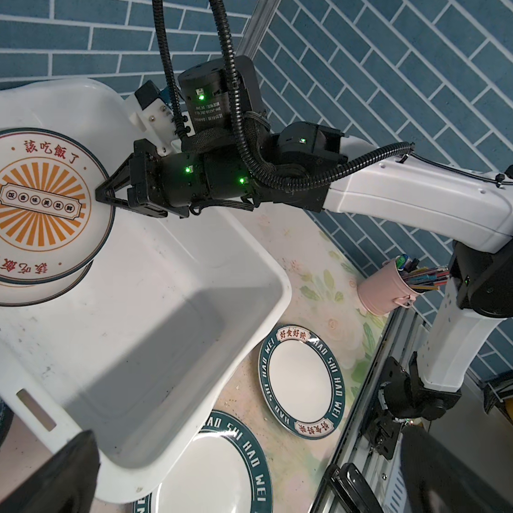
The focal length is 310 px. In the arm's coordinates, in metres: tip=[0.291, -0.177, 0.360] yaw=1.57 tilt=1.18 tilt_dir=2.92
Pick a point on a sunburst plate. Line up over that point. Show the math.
Sunburst plate: at (24, 205)
Where the gripper would land: (120, 491)
Error right in the picture ≈ -0.162 m
Error up in the picture ≈ 0.260 m
Picture right, in the arm's axes = (cos(yaw), sin(yaw)) = (cos(1.57), sin(1.57)) = (0.001, 1.000)
Picture up, in the arm's axes = (-sin(yaw), cos(yaw)) = (-1.000, 0.001)
Move = error right * picture right + error up * picture up = -0.162 * (0.001, 1.000) + 0.260 * (-1.000, 0.001) = (-0.260, -0.162) m
Target = tip + move = (0.291, -0.177) + (-0.260, -0.162) = (0.031, -0.339) m
Length of the move = sqrt((-0.260)^2 + (-0.162)^2) = 0.306 m
Lined up before the move (within 0.02 m)? 0.306 >= 0.02, so no
